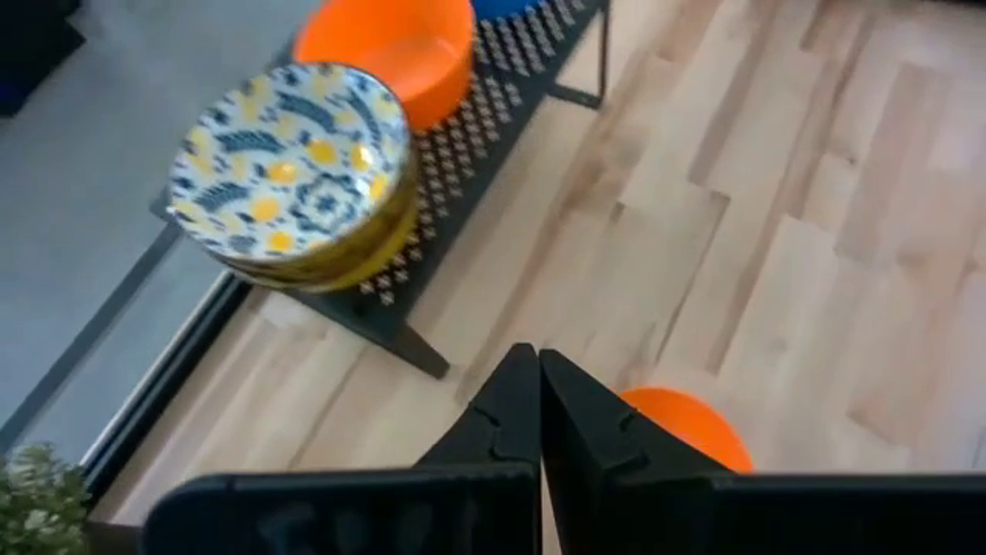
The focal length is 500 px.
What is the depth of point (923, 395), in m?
0.35
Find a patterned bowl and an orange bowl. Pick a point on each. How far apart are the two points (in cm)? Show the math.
Patterned bowl: at (296, 168), depth ≈ 28.9 cm
Orange bowl: at (675, 410), depth ≈ 33.5 cm
Offset across the image ≈ 28.2 cm
Depth offset = 33.5 - 28.9 = 4.6 cm
Straight-line distance = √(offset across the image² + depth offset²) = √(28.2² + 4.6²) = 28.6 cm
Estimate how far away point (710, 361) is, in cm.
38.2
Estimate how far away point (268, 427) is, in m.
0.42
